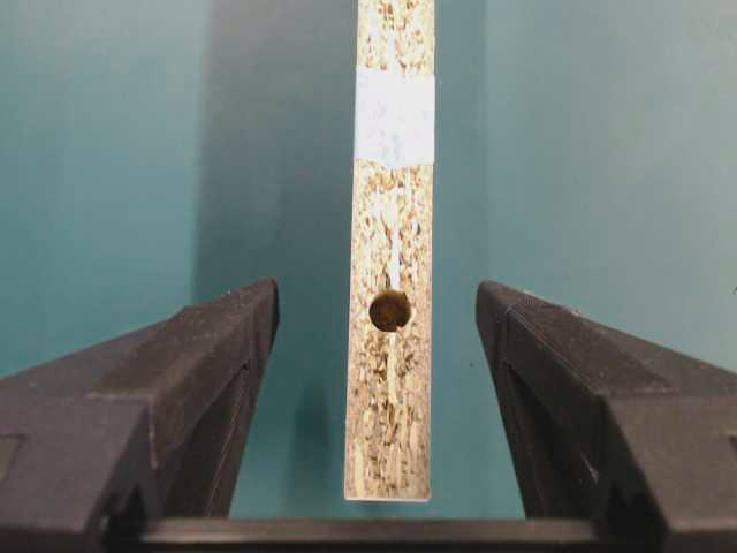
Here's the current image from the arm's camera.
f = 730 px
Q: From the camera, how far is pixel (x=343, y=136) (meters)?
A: 0.196 meters
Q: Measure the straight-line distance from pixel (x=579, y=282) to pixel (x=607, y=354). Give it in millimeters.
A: 94 millimeters
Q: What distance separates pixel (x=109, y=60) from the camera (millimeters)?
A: 199 millimeters
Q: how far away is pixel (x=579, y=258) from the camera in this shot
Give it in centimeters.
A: 19.3 centimeters
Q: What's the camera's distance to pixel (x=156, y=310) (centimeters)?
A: 18.8 centimeters
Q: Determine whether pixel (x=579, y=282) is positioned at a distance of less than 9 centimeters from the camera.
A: No
